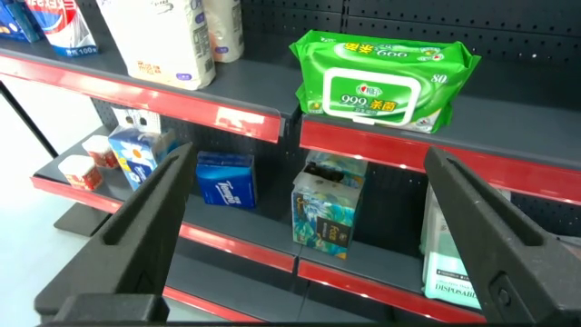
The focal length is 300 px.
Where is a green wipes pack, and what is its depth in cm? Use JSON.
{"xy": [388, 82], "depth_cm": 35.1}
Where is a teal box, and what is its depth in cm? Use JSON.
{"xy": [325, 200], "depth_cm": 58.5}
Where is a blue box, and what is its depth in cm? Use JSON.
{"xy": [224, 171], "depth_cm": 72.8}
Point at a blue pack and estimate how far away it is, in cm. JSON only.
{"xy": [19, 25], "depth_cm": 59.8}
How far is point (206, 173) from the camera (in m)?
0.738
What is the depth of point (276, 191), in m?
0.859
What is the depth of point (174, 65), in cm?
45.7
